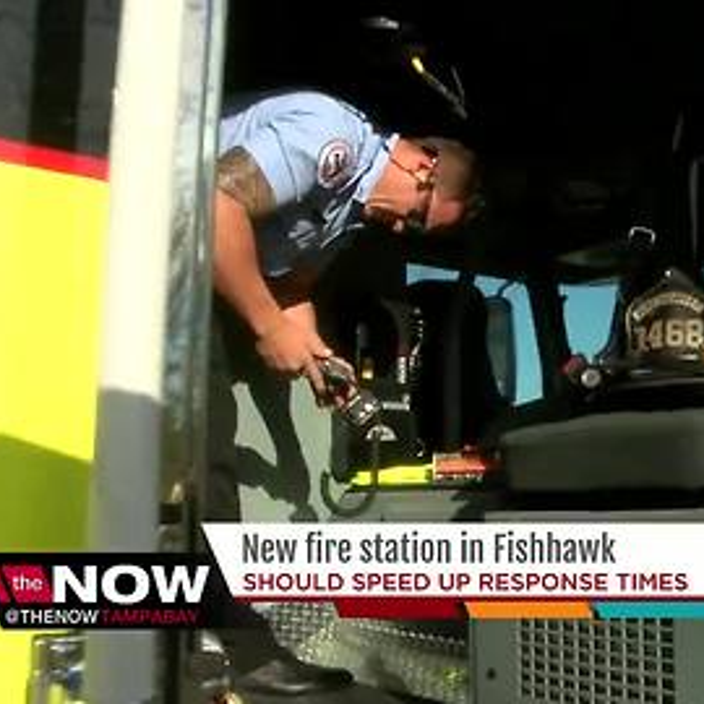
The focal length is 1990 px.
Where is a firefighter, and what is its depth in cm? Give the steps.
Pixel: (275, 275)
Opposite edges: (238, 687), (332, 97)
Size in pixels = √((332 − 238)² + (687 − 97)²) = 597 px
Actual size ≈ 123.8 cm
Depth = focal length × actual size ÷ size in pixels = 1990 × 123.8 ÷ 597 = 412.7 cm
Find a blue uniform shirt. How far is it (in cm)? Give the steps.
Pixel: (308, 170)
Opposite edges: (301, 262), (308, 95)
Size in pixels = √((308 − 301)² + (262 − 95)²) = 167 px
Actual size ≈ 35.1 cm
Depth = focal length × actual size ÷ size in pixels = 1990 × 35.1 ÷ 167 = 418.3 cm
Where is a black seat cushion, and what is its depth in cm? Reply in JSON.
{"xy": [647, 452], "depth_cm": 349.9}
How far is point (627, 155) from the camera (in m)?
4.694
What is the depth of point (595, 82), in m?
4.764
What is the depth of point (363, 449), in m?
4.486
